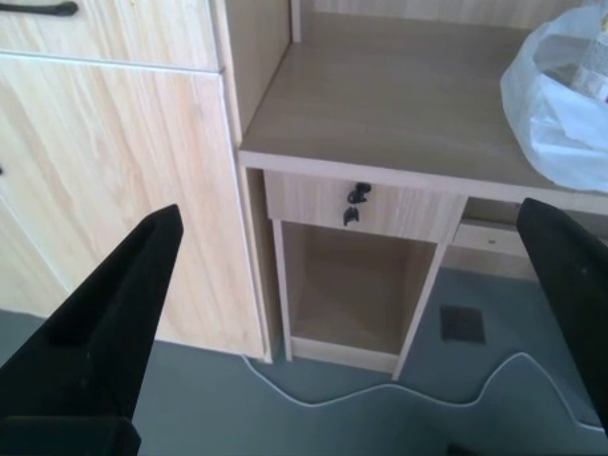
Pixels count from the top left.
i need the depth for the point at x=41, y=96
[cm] 57.2 centimetres
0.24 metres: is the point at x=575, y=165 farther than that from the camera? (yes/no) yes
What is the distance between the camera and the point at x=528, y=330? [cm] 111.8 centimetres
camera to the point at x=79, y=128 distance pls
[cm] 60.0 centimetres
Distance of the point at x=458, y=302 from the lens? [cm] 116.9 centimetres
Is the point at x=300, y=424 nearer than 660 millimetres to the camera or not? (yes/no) no
